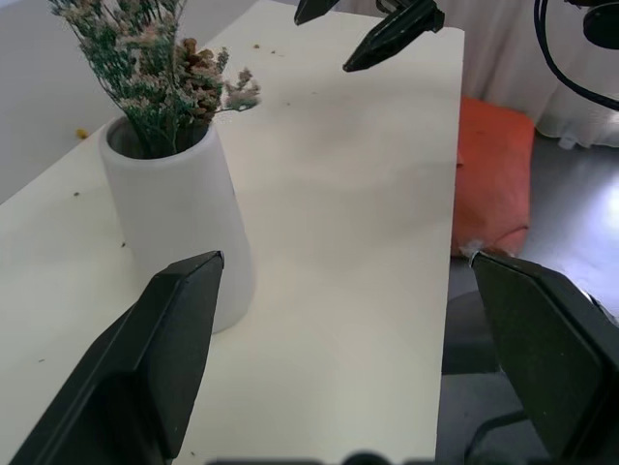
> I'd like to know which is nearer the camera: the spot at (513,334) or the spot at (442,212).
the spot at (513,334)
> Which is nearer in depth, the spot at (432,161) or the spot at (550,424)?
The closer one is the spot at (550,424).
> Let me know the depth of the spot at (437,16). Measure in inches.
Looks like 11.6 inches.
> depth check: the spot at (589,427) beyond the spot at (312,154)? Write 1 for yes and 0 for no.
0
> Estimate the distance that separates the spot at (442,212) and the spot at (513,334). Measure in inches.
That's roughly 10.7 inches.
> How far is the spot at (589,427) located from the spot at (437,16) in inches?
Around 12.3 inches, point to point.
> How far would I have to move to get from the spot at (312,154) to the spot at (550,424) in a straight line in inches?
They're about 13.5 inches apart.
